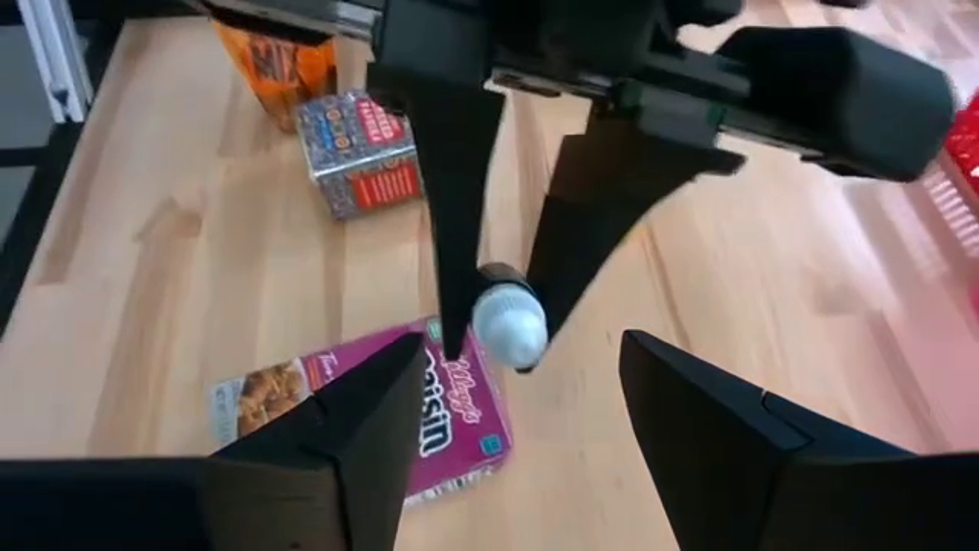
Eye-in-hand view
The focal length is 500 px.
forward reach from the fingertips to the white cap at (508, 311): 1 cm.
